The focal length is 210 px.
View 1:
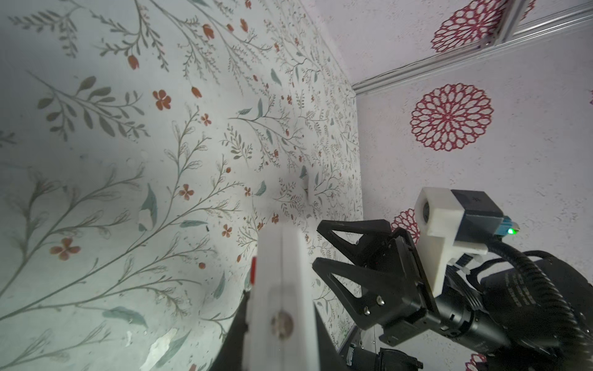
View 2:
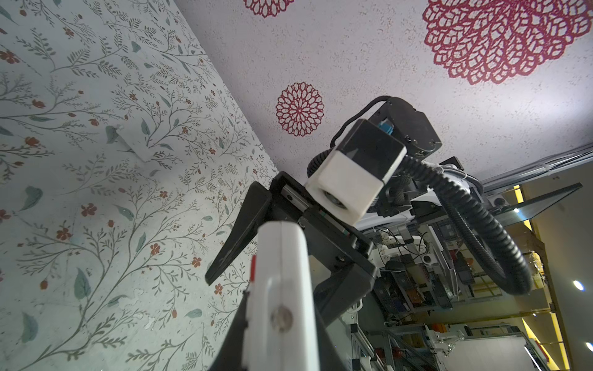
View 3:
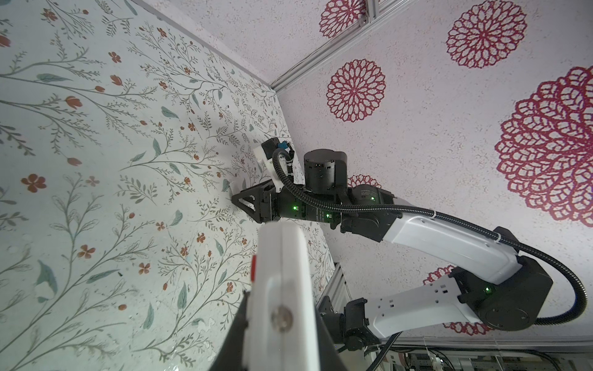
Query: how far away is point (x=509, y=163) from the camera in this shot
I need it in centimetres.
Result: 59.1
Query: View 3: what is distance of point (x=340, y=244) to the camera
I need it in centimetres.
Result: 83.5
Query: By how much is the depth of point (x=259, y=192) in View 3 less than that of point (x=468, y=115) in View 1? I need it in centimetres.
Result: 26.5
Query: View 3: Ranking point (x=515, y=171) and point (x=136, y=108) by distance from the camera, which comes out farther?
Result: point (x=515, y=171)
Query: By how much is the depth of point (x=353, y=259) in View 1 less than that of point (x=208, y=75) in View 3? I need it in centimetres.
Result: 24.6
